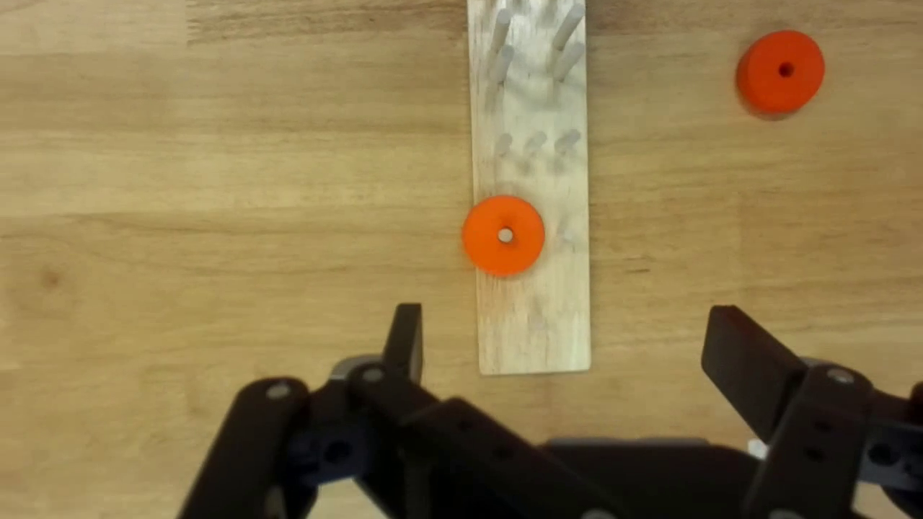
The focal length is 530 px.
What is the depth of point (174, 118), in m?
0.254
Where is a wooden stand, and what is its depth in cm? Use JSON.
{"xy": [533, 324], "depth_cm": 25.5}
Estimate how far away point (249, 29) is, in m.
0.251
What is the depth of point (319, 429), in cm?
10.9
